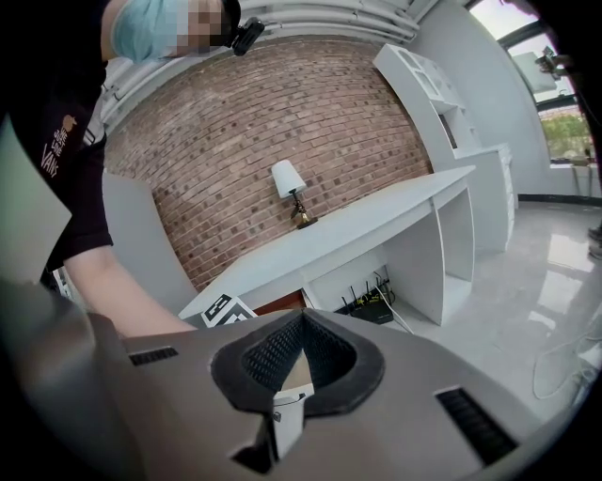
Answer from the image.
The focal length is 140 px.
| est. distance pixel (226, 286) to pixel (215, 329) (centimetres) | 38.6 |
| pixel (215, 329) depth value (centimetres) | 6.4 |
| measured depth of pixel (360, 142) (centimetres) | 88.6 |
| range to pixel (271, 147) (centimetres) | 81.9 |
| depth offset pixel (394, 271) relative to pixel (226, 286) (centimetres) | 43.4 |
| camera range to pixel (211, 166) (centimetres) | 78.3 |
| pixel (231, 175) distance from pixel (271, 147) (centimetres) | 31.4 |
